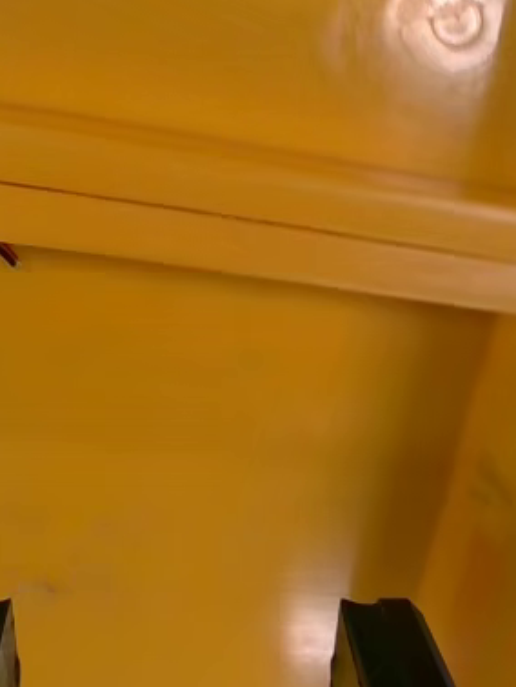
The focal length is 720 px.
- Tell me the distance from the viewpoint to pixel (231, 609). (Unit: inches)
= 12.1
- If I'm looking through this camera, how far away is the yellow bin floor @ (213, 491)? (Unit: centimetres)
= 28.9
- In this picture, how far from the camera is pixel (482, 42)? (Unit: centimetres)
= 26.2
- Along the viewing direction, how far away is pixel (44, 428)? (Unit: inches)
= 10.4
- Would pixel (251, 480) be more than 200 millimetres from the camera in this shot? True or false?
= True
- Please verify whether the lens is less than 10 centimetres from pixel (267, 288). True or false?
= False
